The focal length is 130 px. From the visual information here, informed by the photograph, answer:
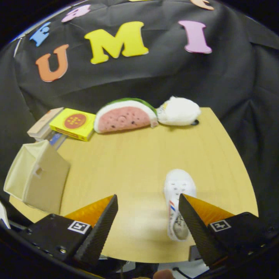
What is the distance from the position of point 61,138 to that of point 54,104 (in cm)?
49.9

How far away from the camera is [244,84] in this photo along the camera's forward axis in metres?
0.539

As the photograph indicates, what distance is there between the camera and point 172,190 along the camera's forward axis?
26.5 cm

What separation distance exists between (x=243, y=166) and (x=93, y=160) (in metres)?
0.570

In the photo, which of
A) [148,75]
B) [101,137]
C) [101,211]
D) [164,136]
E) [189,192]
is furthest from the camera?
[148,75]

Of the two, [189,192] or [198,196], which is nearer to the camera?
[189,192]

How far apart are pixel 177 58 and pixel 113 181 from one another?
77.5 cm

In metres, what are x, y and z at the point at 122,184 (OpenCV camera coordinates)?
(-0.054, 0.158, 0.362)

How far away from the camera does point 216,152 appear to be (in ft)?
1.294

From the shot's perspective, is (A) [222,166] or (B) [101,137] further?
(B) [101,137]

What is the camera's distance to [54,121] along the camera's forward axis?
589 mm

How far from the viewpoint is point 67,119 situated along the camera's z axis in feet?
2.010

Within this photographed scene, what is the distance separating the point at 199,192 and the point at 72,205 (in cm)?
39.9

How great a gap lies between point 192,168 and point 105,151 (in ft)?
1.123

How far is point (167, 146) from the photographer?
0.470 m

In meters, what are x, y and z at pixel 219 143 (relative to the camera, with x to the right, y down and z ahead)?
(0.321, 0.017, 0.427)

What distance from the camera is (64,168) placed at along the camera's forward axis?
0.420 metres

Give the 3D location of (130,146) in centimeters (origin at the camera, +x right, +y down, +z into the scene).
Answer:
(-3.5, 3.3, 49.8)

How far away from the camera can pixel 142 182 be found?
35.7cm

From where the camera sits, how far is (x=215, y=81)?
0.600 metres

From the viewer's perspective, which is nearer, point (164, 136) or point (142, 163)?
point (142, 163)

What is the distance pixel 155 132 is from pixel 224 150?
304 millimetres

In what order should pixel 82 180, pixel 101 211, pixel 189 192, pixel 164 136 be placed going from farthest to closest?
pixel 164 136, pixel 82 180, pixel 189 192, pixel 101 211
